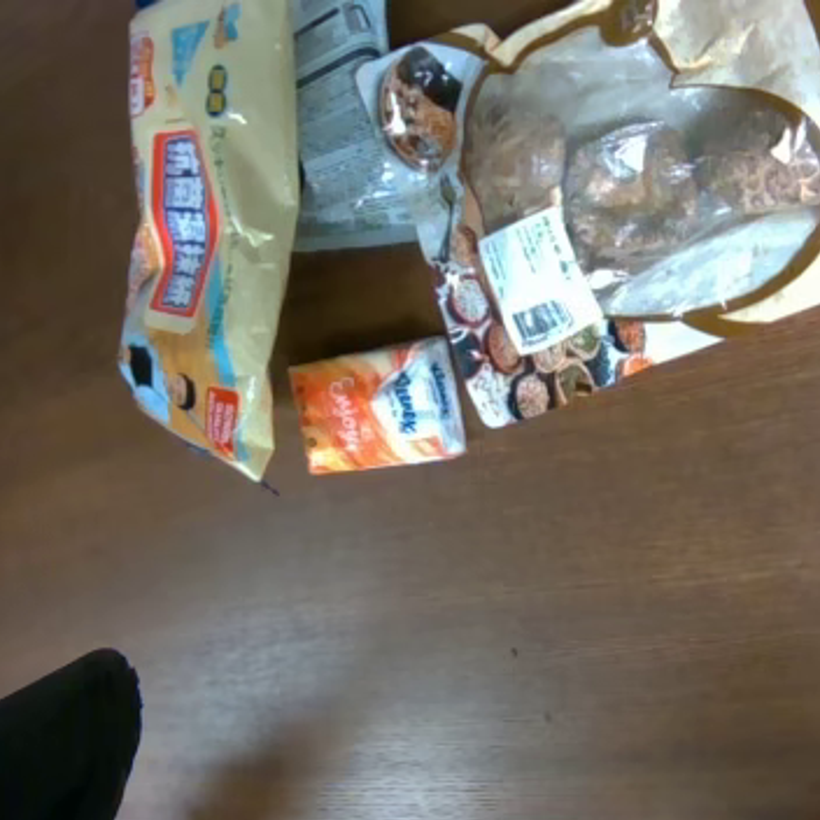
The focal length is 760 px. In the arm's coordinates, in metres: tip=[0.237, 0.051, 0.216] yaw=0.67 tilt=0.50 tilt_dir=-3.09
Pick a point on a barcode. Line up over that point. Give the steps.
Barcode: pixel (541, 322)
Going straight down, the gripper lands at: (731, 430)
Offset right in the picture ≈ -0.072 m
Offset up in the picture ≈ 0.042 m
Picture right, in the arm's axes = (cos(yaw), sin(yaw)) = (cos(0.67), sin(0.67)) = (0.784, 0.621)
Picture up, in the arm's axes = (-sin(yaw), cos(yaw)) = (-0.621, 0.784)
Move = offset right * picture right + offset up * picture up = -0.072 * (0.784, 0.621) + 0.042 * (-0.621, 0.784) = (-0.083, -0.012) m
Target = tip + move = (0.237, 0.051) + (-0.083, -0.012) = (0.154, 0.039) m
Length of the move = sqrt((-0.083)^2 + (-0.012)^2) = 0.084 m
Lined up already (within 0.02 m)? 0.084 >= 0.02, so no
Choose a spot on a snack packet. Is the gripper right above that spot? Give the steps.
Snack packet: pixel (693, 161)
Going straight down, the gripper lands at: (731, 430)
Offset right in the picture ≈ -0.014 m
Offset up in the picture ≈ 0.099 m
Picture right, in the arm's axes = (cos(yaw), sin(yaw)) = (cos(0.67), sin(0.67)) = (0.784, 0.621)
Picture up, in the arm's axes = (-sin(yaw), cos(yaw)) = (-0.621, 0.784)
Move = offset right * picture right + offset up * picture up = -0.014 * (0.784, 0.621) + 0.099 * (-0.621, 0.784) = (-0.072, 0.069) m
Target = tip + move = (0.237, 0.051) + (-0.072, 0.069) = (0.165, 0.120) m
Length of the move = sqrt((-0.072)^2 + 0.069^2) = 0.100 m
Lined up (within 0.02 m)? 0.100 >= 0.02, so no
